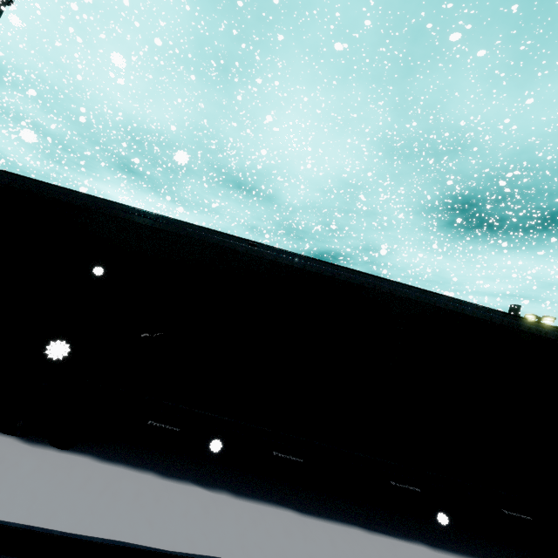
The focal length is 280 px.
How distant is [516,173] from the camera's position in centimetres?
1114

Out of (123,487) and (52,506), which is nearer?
(52,506)

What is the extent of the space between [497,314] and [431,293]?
1185 mm

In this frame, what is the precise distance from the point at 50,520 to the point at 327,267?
4.47m

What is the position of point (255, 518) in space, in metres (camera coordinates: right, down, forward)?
(-0.30, 3.12, 3.64)

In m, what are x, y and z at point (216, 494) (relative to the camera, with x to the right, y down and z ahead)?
(-0.88, 3.04, 3.93)

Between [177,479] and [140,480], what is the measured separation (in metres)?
0.50

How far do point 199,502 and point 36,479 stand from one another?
1.95 m

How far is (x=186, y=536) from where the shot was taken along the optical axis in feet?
10.1

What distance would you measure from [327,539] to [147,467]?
2662 mm

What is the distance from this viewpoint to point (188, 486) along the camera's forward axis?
3.92 meters

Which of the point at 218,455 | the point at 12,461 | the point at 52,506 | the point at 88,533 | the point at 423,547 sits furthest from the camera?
the point at 218,455

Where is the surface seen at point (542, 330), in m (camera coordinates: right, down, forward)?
(4.42, 0.85, 4.67)

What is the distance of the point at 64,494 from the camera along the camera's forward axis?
3189 mm

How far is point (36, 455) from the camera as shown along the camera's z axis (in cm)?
370

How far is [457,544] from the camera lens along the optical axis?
432 cm

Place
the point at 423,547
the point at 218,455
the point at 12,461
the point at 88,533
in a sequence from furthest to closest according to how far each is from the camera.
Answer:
the point at 218,455
the point at 423,547
the point at 12,461
the point at 88,533

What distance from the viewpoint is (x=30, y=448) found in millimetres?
3807

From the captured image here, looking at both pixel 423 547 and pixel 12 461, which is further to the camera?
pixel 423 547

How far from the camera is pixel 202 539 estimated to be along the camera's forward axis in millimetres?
3104

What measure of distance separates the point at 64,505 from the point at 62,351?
183 cm

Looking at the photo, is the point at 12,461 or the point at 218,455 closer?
the point at 12,461

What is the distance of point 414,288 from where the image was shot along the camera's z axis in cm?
469
